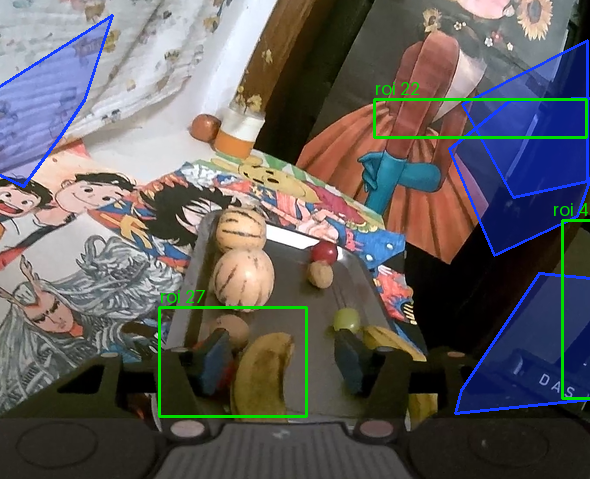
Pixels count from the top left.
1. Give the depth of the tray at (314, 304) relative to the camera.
313 millimetres or so.
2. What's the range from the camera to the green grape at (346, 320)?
I'd estimate 280 millimetres.
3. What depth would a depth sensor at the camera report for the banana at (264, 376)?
Roughly 172 millimetres from the viewpoint.
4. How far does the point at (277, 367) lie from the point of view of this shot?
It's roughly 182 millimetres from the lens.
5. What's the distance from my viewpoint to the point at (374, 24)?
Depth: 747 millimetres.
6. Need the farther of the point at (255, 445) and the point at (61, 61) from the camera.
The farther one is the point at (61, 61).
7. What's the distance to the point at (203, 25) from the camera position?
460 millimetres.
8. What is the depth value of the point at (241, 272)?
Depth: 241 millimetres.
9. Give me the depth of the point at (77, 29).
223 millimetres, roughly.
